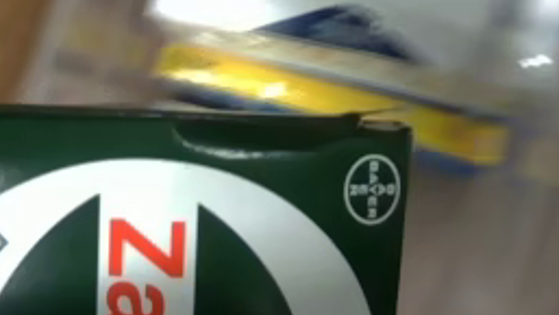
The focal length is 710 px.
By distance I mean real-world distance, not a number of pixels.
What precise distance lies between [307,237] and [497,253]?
0.19 metres

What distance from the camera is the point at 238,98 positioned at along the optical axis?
0.749 feet

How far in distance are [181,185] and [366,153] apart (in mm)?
19

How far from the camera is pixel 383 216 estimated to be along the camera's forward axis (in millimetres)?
77

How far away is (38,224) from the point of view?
68 millimetres

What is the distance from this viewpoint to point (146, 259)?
0.07m

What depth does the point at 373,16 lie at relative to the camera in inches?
7.54

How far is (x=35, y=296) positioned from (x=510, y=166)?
21.5cm

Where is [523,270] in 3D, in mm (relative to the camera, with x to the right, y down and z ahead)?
(78, 37, 254)

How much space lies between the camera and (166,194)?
7.0 cm

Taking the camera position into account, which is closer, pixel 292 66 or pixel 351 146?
pixel 351 146

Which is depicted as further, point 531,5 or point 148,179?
point 531,5

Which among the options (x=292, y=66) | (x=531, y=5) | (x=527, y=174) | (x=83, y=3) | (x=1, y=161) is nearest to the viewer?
(x=1, y=161)

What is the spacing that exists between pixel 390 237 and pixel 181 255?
22mm

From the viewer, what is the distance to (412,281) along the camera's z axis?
0.840ft

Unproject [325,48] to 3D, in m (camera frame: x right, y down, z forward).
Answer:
(0.011, -0.029, 0.194)

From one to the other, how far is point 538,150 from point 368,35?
0.312 feet

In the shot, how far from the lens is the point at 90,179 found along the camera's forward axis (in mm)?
69

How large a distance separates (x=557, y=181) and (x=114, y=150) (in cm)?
21.5

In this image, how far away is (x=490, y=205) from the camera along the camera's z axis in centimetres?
25.7

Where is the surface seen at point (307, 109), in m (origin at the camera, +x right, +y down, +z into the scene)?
(0.008, -0.015, 0.225)

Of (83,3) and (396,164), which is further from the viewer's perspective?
(83,3)

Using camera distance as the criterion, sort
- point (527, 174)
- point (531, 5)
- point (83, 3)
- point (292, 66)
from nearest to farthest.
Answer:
point (531, 5) → point (292, 66) → point (527, 174) → point (83, 3)
